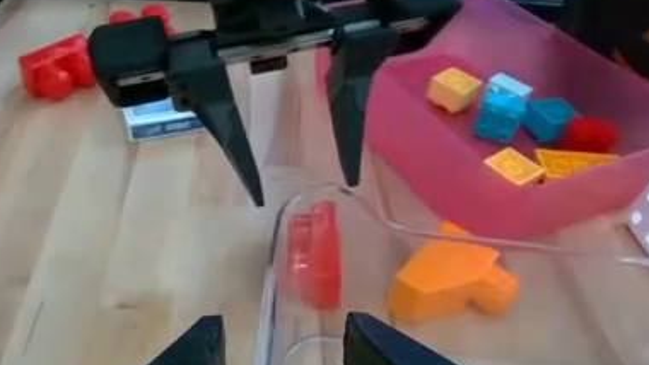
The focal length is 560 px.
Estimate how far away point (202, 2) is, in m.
0.621
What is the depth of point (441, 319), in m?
0.338
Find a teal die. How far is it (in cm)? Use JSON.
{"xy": [547, 116], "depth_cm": 44.9}
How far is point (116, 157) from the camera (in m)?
0.427
